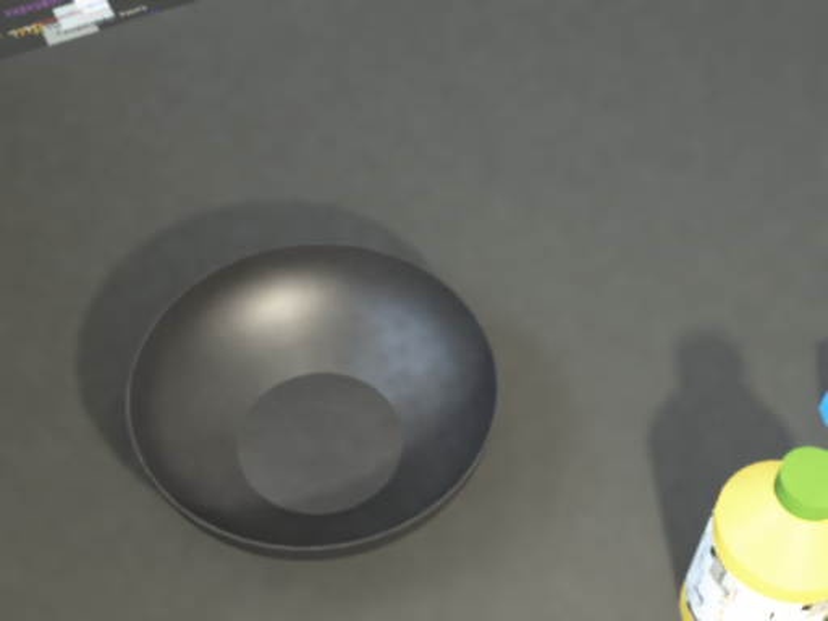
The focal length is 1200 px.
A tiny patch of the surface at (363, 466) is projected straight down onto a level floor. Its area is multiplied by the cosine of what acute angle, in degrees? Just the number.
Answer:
0
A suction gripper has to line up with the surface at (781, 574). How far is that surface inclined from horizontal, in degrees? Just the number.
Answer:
53
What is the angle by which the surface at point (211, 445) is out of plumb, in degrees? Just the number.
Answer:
60
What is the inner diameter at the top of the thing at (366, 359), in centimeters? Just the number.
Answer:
19.4
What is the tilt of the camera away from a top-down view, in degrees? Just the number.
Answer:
38
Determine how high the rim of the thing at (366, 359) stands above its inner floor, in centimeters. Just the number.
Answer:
5.8
